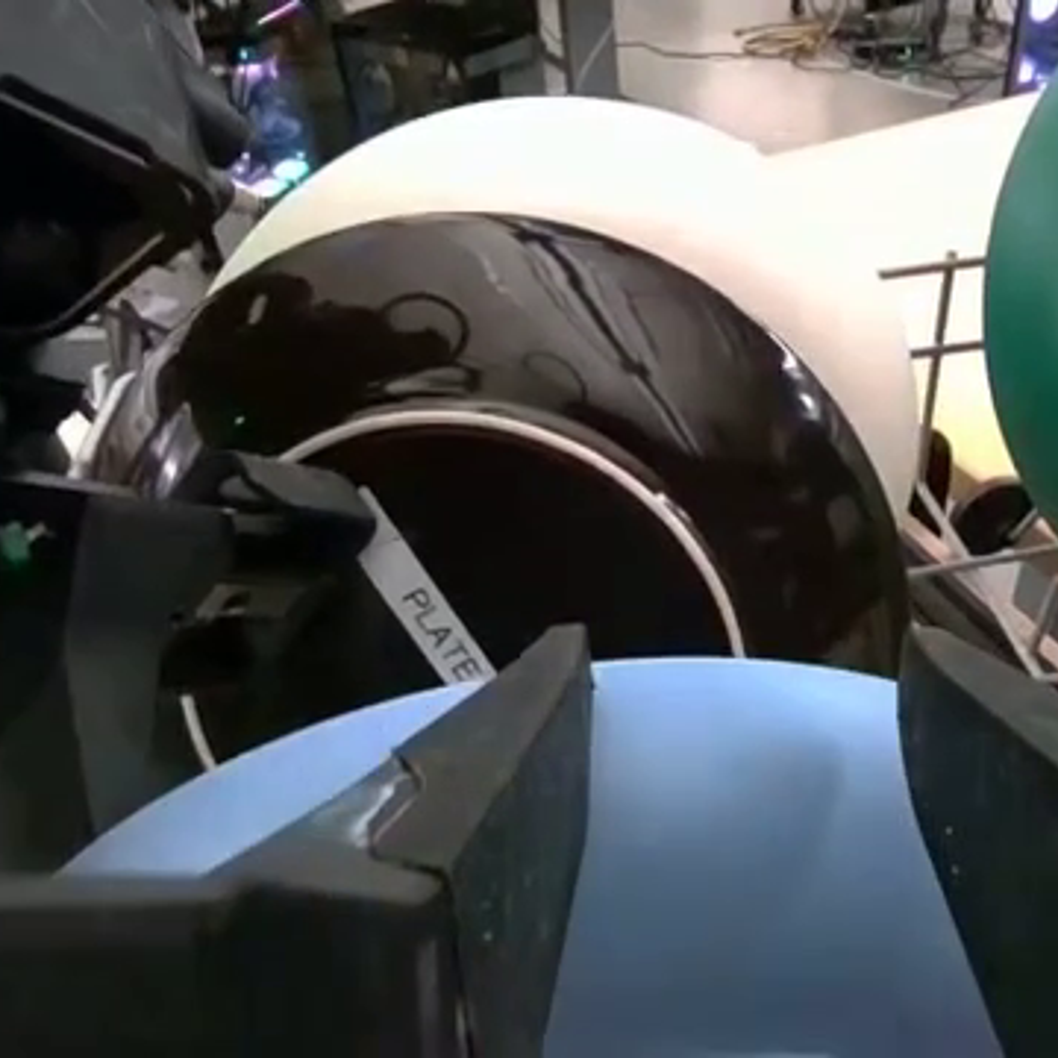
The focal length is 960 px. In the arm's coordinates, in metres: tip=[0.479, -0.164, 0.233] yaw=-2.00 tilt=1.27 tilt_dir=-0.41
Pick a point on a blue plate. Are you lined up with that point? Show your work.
Blue plate: at (762, 930)
Spot straight below the gripper: (752, 731)
Offset right in the image: about 0.000 m
Offset up in the image: about -0.013 m
Image right, in the arm's axes = (cos(yaw), sin(yaw)) = (cos(-2.00), sin(-2.00)) = (-0.416, -0.909)
Image up, in the arm's axes = (-sin(yaw), cos(yaw)) = (0.909, -0.416)
Move = offset right * image right + offset up * image up = 0.000 * (-0.416, -0.909) + (-0.013) * (0.909, -0.416) = (-0.012, 0.005) m
Goal = tip + move = (0.479, -0.164) + (-0.012, 0.005) = (0.467, -0.159) m
Length of the move = sqrt((-0.012)^2 + 0.005^2) = 0.013 m
Lined up (within 0.02 m)? 0.013 < 0.02, so yes
